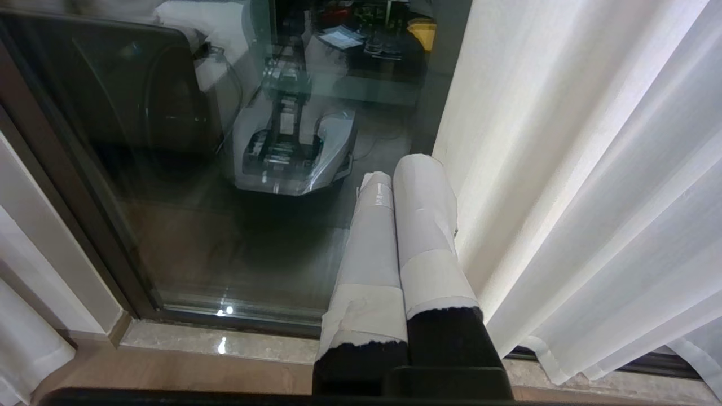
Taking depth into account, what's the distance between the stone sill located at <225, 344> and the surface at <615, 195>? Around 113.8 cm
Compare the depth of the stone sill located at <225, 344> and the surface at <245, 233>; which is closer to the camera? The surface at <245, 233>
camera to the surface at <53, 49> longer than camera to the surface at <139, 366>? No
